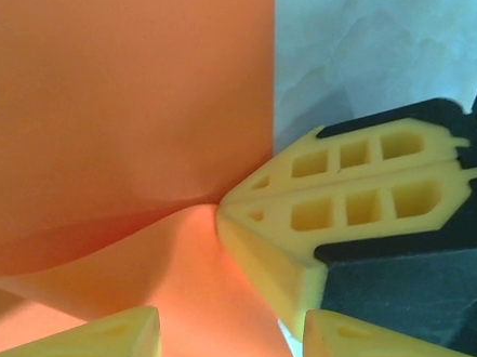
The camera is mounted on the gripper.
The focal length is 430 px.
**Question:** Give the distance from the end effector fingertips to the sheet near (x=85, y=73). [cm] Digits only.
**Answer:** 6.5

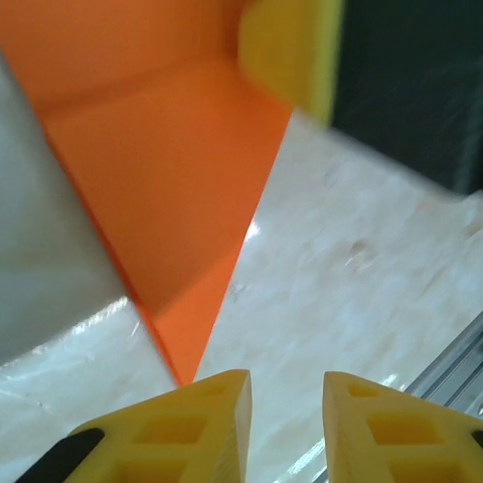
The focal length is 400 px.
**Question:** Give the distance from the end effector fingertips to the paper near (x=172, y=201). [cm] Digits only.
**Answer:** 6.2

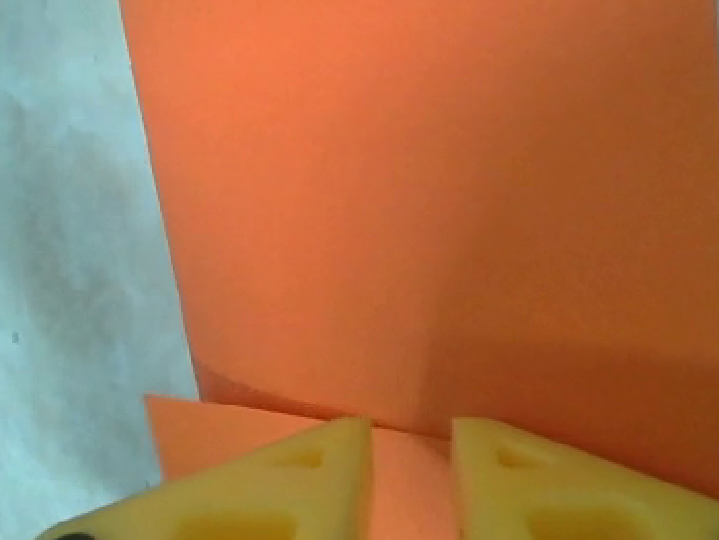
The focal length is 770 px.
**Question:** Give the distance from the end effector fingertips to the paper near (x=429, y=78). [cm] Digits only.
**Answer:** 4.6

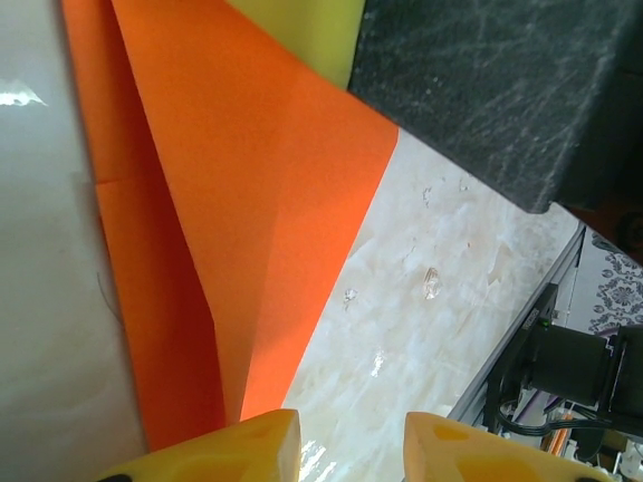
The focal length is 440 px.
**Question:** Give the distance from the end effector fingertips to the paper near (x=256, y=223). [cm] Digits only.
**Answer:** 5.0

